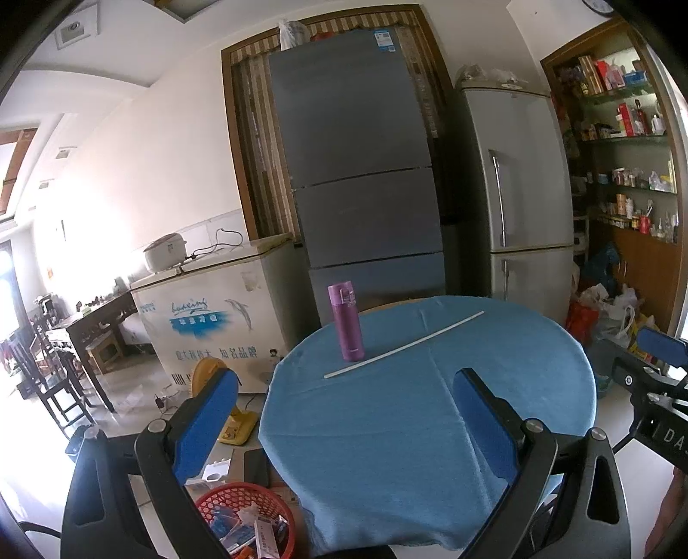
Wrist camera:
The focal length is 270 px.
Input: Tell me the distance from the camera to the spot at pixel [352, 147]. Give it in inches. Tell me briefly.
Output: Maybe 35.8 in.
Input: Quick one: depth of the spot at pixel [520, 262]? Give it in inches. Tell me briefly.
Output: Looks like 38.8 in.
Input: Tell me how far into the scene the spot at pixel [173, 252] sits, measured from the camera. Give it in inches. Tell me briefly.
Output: Maybe 53.1 in.
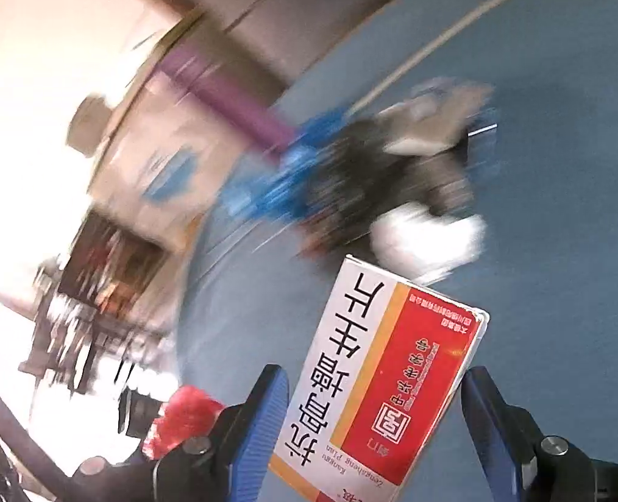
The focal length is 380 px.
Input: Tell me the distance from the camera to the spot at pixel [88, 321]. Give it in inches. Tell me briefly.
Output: Maybe 96.1 in.
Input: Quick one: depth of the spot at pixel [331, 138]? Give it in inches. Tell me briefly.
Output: Looks like 11.4 in.
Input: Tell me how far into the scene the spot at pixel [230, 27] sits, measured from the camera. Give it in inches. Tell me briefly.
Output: Maybe 30.4 in.
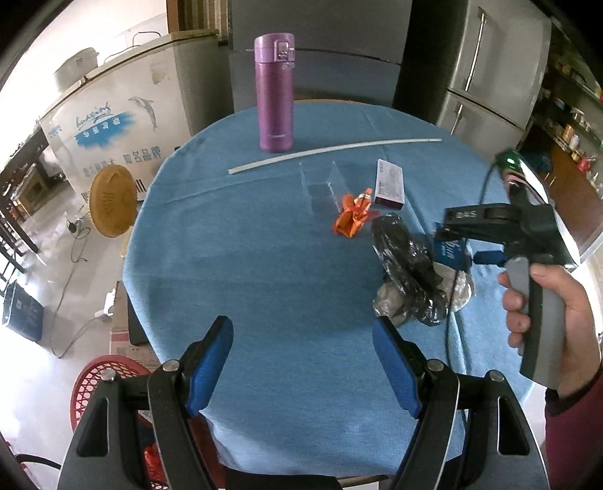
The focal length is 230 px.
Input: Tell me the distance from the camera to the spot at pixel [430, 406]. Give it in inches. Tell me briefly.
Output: Maybe 2.0 in.
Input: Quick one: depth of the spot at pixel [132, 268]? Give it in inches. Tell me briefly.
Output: Looks like 9.6 in.
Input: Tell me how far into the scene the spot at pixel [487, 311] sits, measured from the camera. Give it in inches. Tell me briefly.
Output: Maybe 9.1 in.
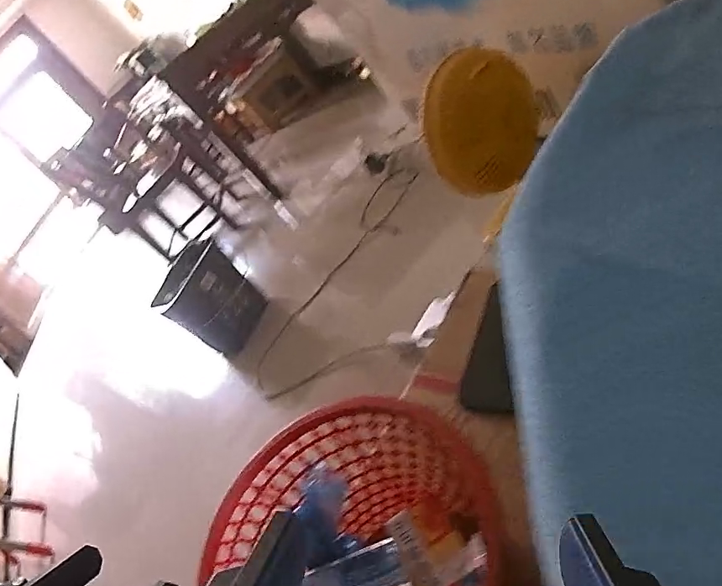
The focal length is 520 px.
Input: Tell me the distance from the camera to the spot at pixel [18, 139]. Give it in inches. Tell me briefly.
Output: Maybe 164.5 in.
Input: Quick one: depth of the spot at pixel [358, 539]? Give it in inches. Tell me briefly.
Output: Looks like 13.4 in.
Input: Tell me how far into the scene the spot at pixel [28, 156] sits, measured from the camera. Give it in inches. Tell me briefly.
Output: Maybe 168.1 in.
